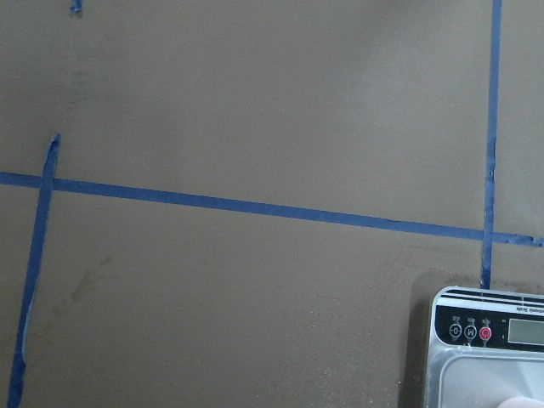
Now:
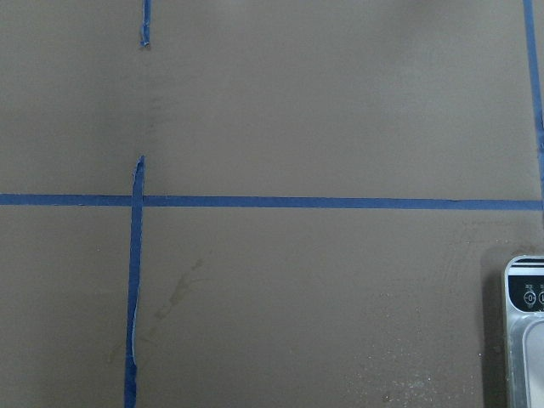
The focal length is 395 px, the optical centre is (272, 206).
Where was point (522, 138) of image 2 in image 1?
[471, 163]
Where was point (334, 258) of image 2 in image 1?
[258, 268]
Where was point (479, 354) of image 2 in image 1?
[398, 383]
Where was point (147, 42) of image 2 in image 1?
[78, 8]
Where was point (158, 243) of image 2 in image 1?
[65, 232]
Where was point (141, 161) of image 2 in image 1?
[56, 140]
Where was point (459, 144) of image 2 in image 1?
[406, 161]
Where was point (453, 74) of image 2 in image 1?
[409, 87]
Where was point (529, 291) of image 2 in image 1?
[456, 324]
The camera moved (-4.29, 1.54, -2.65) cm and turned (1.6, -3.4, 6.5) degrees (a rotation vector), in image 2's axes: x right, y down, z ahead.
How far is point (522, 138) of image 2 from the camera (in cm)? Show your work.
Match in image 1: (471, 163)
Lens distortion: small
With the camera's turn undone = (471, 163) rotated by (-1.6, 3.4, -6.5) degrees = (495, 149)
Disparity in x = 495 − 522 = -27 px
Pixels from centre = 495 − 272 = 223 px
Depth = (focal length × move right − pixels from centre × move ahead) / disparity = (395 × (-4.29) − 223 × (-2.65)) / (-27) = (-1694.55 − (-590.95)) / (-27) = -1103.6 / (-27) = 40.9 cm
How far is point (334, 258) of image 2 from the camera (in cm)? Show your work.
Match in image 1: (258, 268)
Lens distortion: small
With the camera's turn undone = (258, 268) rotated by (-1.6, 3.4, -6.5) degrees = (289, 279)
Disparity in x = 289 − 334 = -45 px
Pixels from centre = 289 − 272 = 17 px
Depth = (focal length × move right − pixels from centre × move ahead) / disparity = (395 × (-4.29) − 17 × (-2.65)) / (-45) = (-1694.55 − (-45.05)) / (-45) = -1649.5 / (-45) = 36.7 cm
